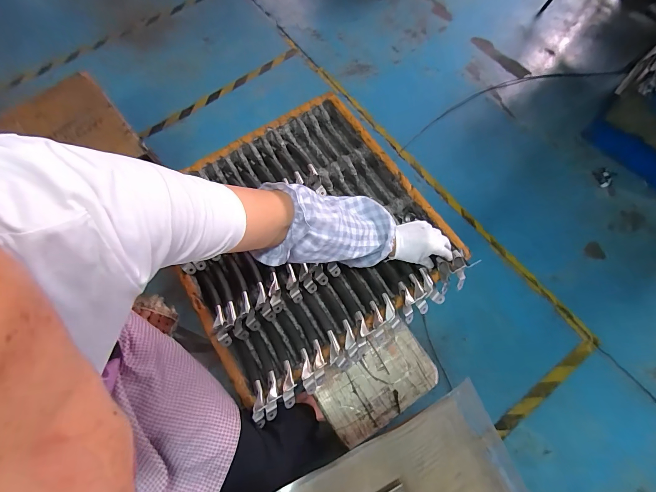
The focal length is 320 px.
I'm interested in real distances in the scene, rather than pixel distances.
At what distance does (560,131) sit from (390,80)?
2.738ft

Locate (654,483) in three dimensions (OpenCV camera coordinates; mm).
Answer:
(1040, 755, 1013)

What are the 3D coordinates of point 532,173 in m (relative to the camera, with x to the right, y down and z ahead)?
(0.962, -0.342, 1.495)

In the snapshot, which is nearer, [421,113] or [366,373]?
[366,373]

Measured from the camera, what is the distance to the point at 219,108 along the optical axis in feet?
5.137

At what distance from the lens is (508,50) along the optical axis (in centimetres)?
165.7

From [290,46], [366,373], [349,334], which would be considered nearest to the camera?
[349,334]

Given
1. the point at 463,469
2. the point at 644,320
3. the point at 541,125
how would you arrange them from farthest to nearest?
the point at 541,125
the point at 644,320
the point at 463,469

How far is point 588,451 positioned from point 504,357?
39.6cm

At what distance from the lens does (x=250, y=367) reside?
62.7 cm

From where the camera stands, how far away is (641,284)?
1.200m

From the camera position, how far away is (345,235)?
0.478 metres

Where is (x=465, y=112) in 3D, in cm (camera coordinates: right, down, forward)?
(66.5, -64.3, 153.3)

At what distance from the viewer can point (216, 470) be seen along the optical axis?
1.543ft

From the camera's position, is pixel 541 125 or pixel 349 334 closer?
pixel 349 334

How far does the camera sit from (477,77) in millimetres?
1545

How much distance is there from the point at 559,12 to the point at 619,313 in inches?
66.39

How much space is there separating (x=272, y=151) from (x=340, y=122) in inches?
7.74

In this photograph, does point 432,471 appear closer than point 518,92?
Yes

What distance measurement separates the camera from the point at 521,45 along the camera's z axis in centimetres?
164.9

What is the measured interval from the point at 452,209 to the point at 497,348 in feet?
1.854

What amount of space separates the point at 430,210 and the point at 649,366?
1.130 metres

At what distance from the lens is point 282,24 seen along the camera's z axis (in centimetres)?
168.5
